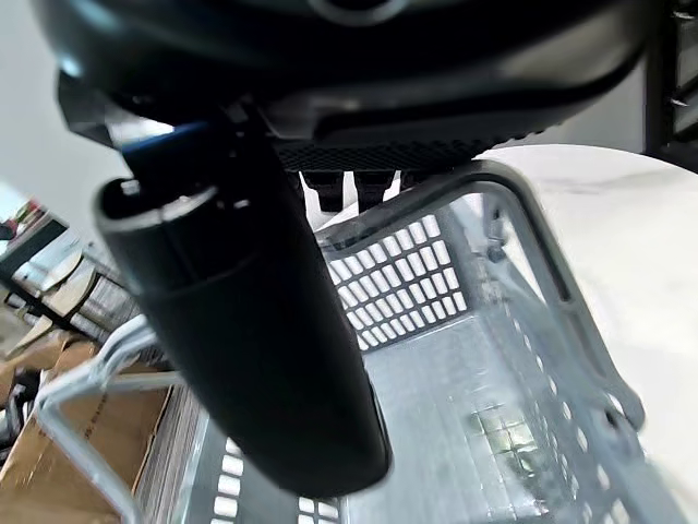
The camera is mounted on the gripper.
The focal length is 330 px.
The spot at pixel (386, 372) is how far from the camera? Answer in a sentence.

In camera coordinates, the spot at pixel (386, 372) has a depth of 14.7 inches.

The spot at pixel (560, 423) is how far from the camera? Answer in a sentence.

In camera coordinates, the spot at pixel (560, 423) has a depth of 8.7 inches.

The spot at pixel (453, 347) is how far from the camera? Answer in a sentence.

In camera coordinates, the spot at pixel (453, 347) has a depth of 14.3 inches.

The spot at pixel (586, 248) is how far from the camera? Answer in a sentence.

In camera coordinates, the spot at pixel (586, 248) has a depth of 15.6 inches.

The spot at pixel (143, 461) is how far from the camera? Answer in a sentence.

In camera coordinates, the spot at pixel (143, 461) has a depth of 41.4 inches.

